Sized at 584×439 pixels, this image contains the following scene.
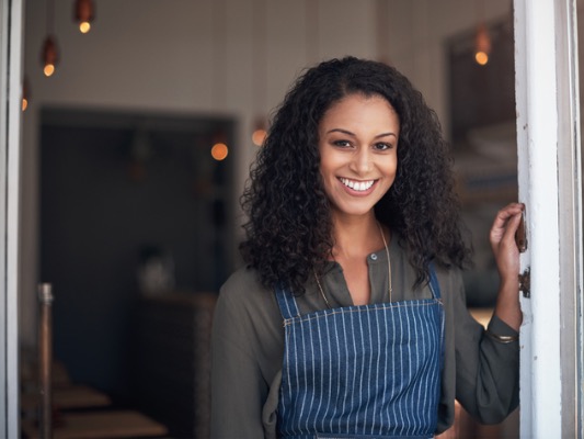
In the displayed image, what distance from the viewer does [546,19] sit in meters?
1.82

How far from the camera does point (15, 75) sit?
2.01 meters

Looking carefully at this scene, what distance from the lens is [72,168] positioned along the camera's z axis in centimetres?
666

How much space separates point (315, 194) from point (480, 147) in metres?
4.20

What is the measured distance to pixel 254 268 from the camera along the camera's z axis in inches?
76.7

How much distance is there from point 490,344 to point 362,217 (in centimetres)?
40

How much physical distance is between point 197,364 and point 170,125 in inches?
97.8

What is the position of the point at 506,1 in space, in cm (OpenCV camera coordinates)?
(135, -137, 545)

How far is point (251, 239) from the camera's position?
202 cm

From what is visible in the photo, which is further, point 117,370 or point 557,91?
point 117,370

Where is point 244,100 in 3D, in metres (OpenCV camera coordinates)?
(-0.38, -0.95, 6.94)

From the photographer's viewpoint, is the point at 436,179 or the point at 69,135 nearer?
the point at 436,179

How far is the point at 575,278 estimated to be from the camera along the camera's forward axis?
1819 millimetres

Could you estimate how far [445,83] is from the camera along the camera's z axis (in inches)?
244

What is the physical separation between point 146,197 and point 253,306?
16.7 feet

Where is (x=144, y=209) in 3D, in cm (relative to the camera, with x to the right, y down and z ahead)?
(-117, -8, 686)

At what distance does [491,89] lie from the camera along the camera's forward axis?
573 cm

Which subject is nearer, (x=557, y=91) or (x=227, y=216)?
(x=557, y=91)

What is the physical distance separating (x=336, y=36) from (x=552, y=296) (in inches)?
220

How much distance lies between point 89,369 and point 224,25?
288 cm

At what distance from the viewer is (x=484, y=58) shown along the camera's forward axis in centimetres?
451
